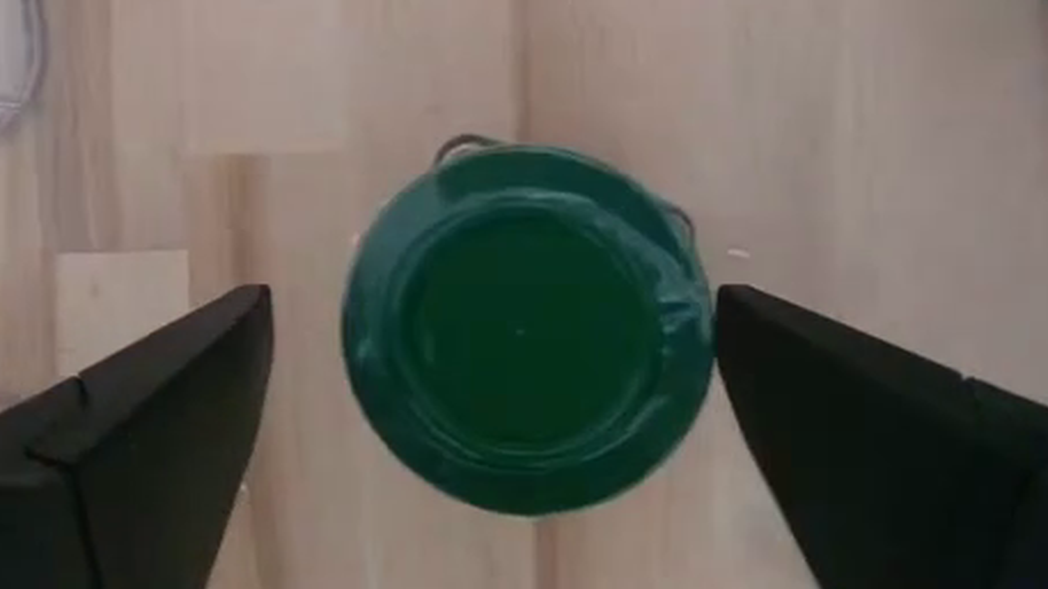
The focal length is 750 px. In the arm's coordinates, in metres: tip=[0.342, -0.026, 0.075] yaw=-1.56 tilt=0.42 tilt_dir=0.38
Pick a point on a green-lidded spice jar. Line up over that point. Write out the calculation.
Green-lidded spice jar: at (540, 308)
Where the gripper would land: (521, 278)
Error right in the picture ≈ 0.006 m
Error up in the picture ≈ 0.004 m
Picture right, in the arm's axes = (cos(yaw), sin(yaw)) = (cos(-1.56), sin(-1.56)) = (0.011, -1.000)
Picture up, in the arm's axes = (-sin(yaw), cos(yaw)) = (1.000, 0.011)
Move = error right × picture right + error up × picture up = 0.006 × (0.011, -1.000) + 0.004 × (1.000, 0.011) = (0.004, -0.006) m
Goal = tip + move = (0.342, -0.026) + (0.004, -0.006) = (0.346, -0.032) m
Distance to move = √(0.004² + (-0.006)²) = 0.007 m
Lined up before the move (within 0.02 m)? 0.007 < 0.02, so yes
